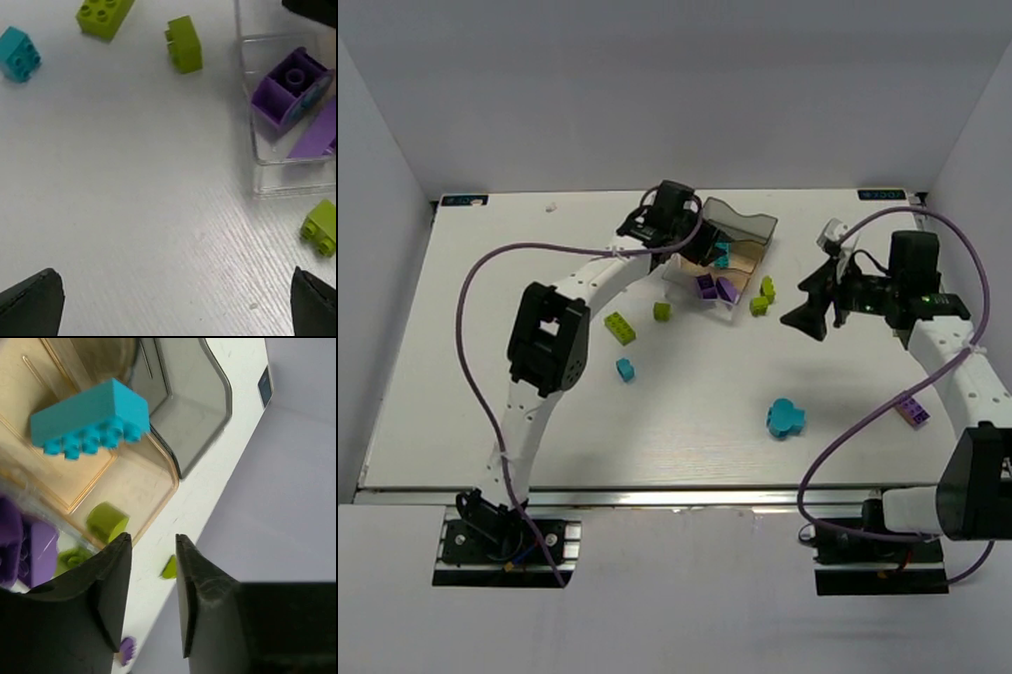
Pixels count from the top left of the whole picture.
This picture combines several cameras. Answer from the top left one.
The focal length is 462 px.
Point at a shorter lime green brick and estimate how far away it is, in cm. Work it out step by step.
Position in the image: (185, 43)
Endpoints: (177, 19), (190, 71)
Size in the image = √((190 - 177)² + (71 - 19)²) = 54 px
Real size ≈ 4.2 cm
Depth = focal length × real size / size in the image = 462 × 4.2 / 54 = 35.9 cm
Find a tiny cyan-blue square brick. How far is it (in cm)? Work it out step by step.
Position in the image: (15, 53)
Endpoints: (1, 70), (31, 41)
Size in the image = √((31 - 1)² + (70 - 41)²) = 42 px
Real size ≈ 3.5 cm
Depth = focal length × real size / size in the image = 462 × 3.5 / 42 = 38.5 cm
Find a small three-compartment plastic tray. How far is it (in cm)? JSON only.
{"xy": [260, 170], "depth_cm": 31.4}
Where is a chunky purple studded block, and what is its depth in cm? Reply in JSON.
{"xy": [289, 87], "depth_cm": 34.1}
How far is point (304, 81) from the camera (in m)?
0.343
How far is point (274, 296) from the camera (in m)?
0.335
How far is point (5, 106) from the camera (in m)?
0.401
